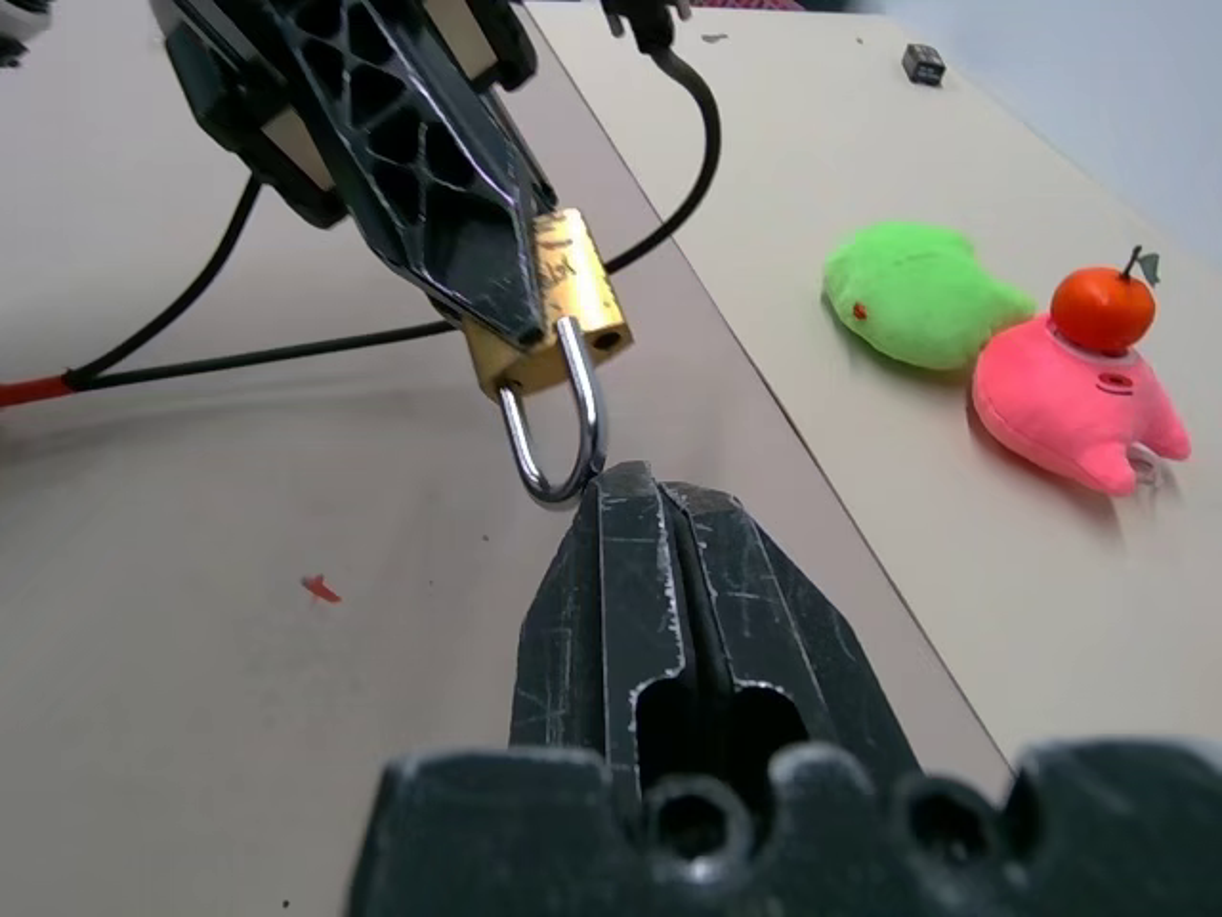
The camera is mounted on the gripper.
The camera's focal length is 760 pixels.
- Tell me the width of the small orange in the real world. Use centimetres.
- 4.2 centimetres
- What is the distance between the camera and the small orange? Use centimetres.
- 33.7 centimetres
